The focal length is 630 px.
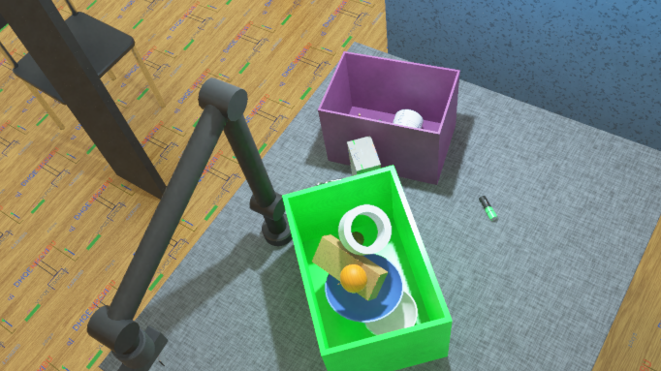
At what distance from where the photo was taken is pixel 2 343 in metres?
2.580

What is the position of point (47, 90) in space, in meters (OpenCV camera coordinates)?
(-1.233, -0.414, 2.695)

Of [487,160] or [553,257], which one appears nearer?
[553,257]

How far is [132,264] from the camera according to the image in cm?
112.5

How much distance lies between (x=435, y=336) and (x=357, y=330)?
0.776ft

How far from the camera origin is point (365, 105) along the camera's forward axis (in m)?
1.799

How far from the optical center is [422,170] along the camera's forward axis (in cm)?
162.3

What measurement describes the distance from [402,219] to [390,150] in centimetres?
21.7

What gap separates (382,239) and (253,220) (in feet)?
1.395

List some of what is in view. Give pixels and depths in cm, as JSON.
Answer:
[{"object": "box", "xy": [342, 258], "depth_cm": 140.1}]

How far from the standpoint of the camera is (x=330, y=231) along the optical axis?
5.230 feet

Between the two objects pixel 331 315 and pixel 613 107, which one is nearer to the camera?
pixel 331 315

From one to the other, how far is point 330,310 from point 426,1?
1.020 meters

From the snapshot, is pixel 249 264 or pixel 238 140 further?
pixel 249 264

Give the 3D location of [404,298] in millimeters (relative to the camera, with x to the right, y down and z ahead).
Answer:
(169, 260, 1468)

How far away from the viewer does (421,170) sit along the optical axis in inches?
63.82

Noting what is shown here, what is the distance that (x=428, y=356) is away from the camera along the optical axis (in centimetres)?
138.9

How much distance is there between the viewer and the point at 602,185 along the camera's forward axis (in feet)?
5.257
